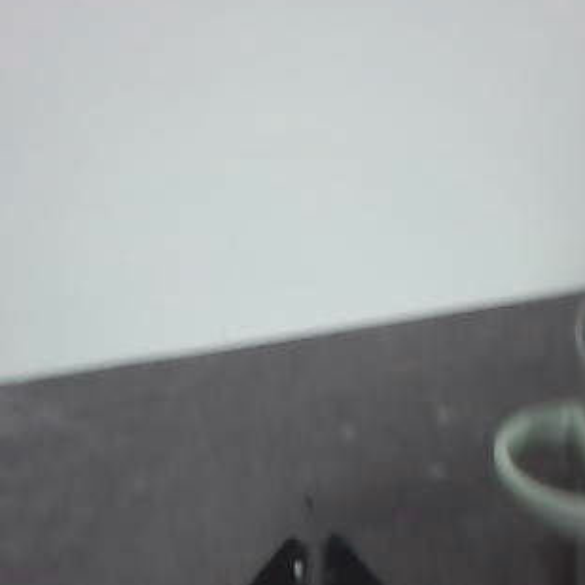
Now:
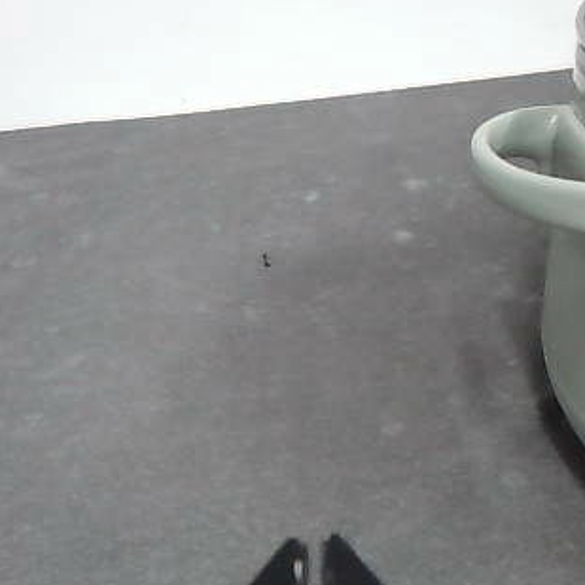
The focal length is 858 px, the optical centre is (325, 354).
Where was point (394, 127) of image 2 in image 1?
[421, 355]
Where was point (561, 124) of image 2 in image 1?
[574, 427]
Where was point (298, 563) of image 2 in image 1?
on the gripper
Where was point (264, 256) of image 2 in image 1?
[306, 497]
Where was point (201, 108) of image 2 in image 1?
[241, 342]
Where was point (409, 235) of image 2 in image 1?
[443, 471]
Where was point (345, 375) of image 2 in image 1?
out of view
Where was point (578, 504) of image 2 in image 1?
out of view
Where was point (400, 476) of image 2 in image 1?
out of view
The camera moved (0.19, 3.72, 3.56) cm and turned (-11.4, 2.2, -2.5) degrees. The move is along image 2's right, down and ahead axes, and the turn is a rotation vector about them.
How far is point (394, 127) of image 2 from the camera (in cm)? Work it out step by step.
Match in image 1: (421, 355)
Lens distortion: small
Corrected for the turn = (421, 355) rotated by (11.4, -2.2, 2.5) degrees = (393, 186)
Shift in y = 186 − 127 = 59 px
Pixels from centre = 186 − 354 = -168 px
Depth = (focal length × move down − pixels from centre × move ahead) / shift = (858 × 3.72 − (-168) × 3.56) / 59 = (3191.76 − (-598.08)) / 59 = 3789.84 / 59 = 64.2 cm
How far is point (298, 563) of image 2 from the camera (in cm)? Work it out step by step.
Match in image 1: it moves with the camera, so can't triangulate
Depth by eye ≈ 12.0 cm
